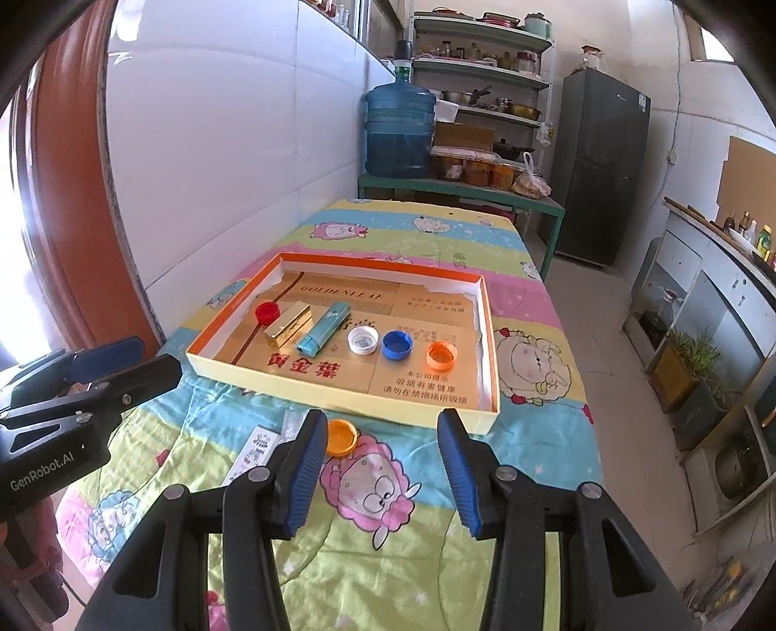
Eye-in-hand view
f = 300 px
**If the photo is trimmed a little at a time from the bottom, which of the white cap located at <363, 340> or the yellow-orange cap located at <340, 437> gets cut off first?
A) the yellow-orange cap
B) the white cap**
A

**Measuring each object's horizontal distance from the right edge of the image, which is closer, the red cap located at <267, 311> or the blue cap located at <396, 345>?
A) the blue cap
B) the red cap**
A

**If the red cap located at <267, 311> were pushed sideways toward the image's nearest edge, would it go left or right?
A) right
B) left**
B

